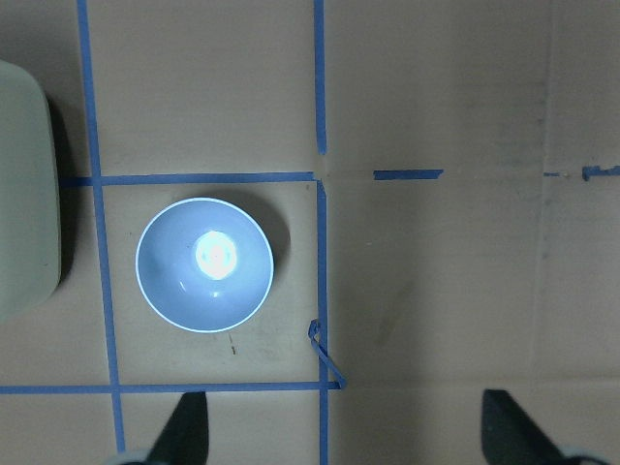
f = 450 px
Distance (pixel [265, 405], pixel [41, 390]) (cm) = 26.2
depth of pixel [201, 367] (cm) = 51.5
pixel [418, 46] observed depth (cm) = 45.9
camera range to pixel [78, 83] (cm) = 46.6
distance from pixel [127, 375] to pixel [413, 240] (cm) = 36.0
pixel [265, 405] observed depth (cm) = 52.1
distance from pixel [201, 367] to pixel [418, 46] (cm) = 42.3
